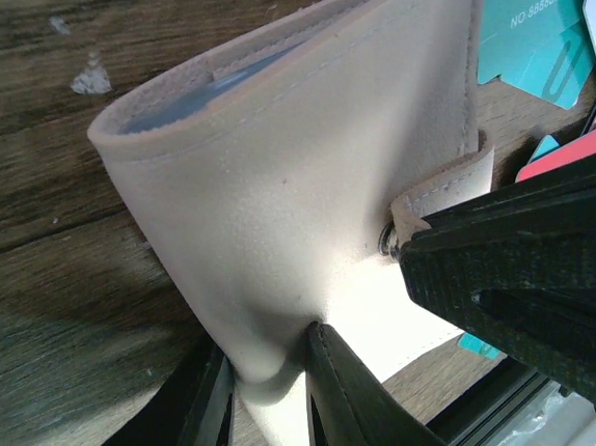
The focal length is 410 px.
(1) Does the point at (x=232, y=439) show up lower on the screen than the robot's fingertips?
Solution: yes
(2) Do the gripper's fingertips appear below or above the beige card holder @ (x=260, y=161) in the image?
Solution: below
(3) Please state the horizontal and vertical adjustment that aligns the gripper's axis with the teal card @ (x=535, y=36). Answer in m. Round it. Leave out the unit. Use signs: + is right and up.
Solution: [0.07, 0.07]
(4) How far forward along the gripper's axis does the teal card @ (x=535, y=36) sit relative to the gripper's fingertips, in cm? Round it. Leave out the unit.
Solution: 5
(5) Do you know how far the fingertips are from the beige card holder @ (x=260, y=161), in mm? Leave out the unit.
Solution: 50
